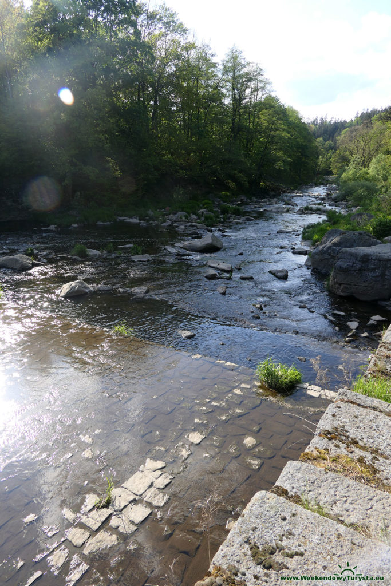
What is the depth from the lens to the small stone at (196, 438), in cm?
438.7
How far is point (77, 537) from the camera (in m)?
3.10
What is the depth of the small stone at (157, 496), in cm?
349.0
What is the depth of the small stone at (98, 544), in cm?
303.3
